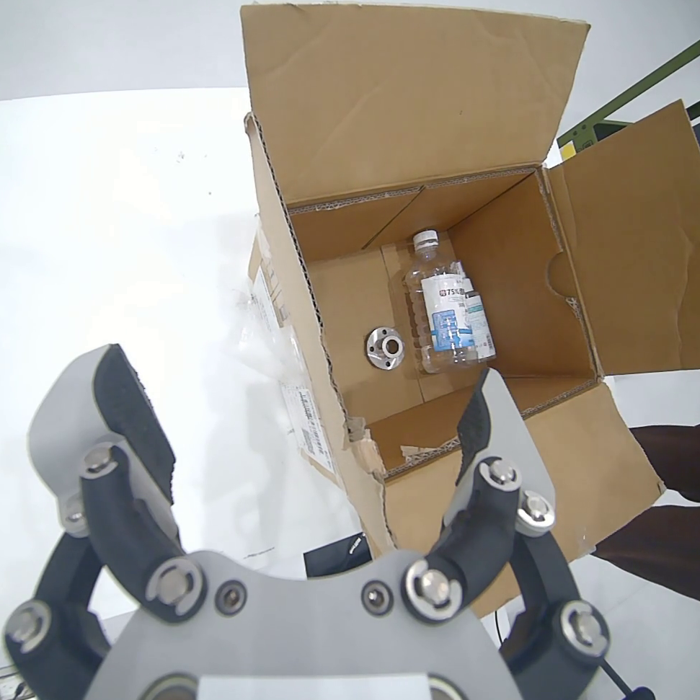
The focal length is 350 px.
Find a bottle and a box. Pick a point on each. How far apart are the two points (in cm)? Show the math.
Bottle: pixel (444, 309), depth ≈ 41.4 cm
Box: pixel (409, 102), depth ≈ 25.3 cm
Offset in the image plane ≈ 16.3 cm
Depth offset = 41.4 - 25.3 = 16.1 cm
Straight-line distance = √(offset in the image plane² + depth offset²) = √(16.3² + 16.1²) = 22.9 cm
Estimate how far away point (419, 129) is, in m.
0.271
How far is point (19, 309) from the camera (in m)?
0.357
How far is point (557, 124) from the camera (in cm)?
31.5
